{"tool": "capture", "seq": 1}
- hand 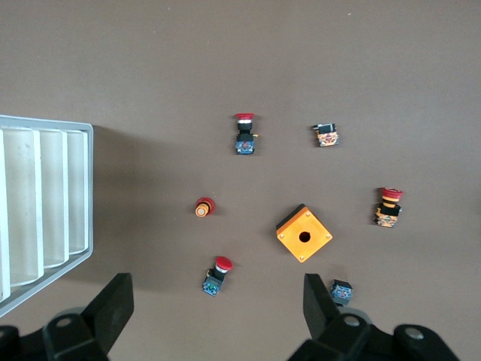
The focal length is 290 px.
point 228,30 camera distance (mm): 560
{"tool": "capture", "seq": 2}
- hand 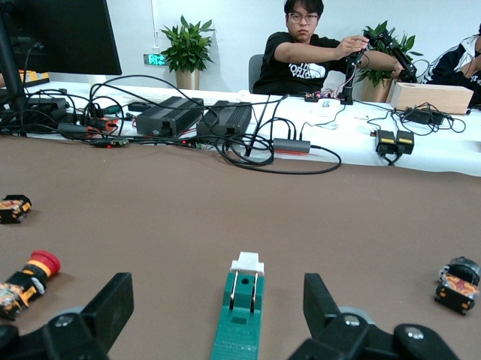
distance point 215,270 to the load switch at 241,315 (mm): 104
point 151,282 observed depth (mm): 372
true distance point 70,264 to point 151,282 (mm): 121
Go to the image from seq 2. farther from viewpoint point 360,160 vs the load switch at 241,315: point 360,160
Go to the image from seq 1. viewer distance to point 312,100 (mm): 571
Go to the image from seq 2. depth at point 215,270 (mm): 393
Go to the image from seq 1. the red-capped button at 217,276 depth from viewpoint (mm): 617
